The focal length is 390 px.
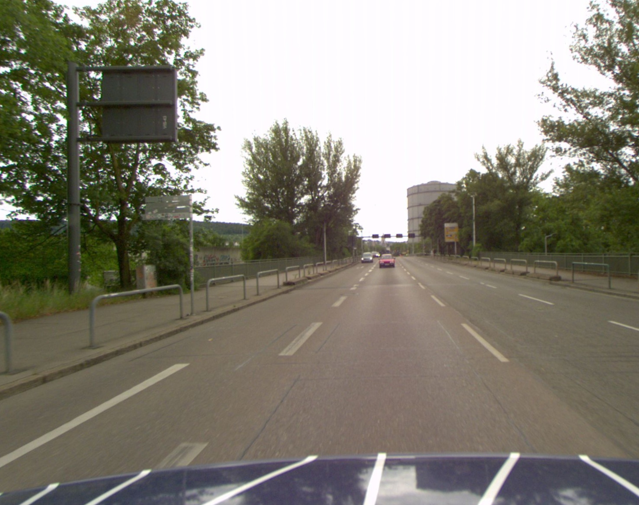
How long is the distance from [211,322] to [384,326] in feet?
15.2

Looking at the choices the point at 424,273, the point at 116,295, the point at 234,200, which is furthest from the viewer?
the point at 234,200

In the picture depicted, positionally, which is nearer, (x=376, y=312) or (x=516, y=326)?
(x=516, y=326)

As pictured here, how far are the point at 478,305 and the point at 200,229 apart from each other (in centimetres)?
1478

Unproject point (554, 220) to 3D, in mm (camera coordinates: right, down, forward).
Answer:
(27854, -3784, 42395)

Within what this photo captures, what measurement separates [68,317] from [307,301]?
710 centimetres

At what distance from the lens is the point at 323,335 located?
842cm

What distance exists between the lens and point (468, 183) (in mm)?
60545

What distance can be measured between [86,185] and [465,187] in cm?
5592

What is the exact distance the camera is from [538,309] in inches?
392

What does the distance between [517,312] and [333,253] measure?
6166 cm

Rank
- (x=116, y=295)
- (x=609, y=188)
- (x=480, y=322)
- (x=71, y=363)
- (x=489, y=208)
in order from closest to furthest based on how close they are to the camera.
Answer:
1. (x=71, y=363)
2. (x=480, y=322)
3. (x=116, y=295)
4. (x=609, y=188)
5. (x=489, y=208)

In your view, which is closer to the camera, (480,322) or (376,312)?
(480,322)

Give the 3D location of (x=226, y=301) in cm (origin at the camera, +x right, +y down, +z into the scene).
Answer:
(-328, 182, 1538)

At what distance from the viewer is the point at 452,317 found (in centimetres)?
908

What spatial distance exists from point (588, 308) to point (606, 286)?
19.1 feet

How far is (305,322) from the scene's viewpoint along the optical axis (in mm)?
10302

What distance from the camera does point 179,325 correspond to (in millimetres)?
10397

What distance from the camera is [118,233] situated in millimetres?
19171

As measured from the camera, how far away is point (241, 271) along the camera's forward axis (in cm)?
2587

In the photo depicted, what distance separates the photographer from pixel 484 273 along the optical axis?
26.8 metres

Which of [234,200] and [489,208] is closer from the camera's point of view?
[489,208]

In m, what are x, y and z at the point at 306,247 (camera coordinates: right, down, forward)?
(-1.09, -0.57, 49.30)
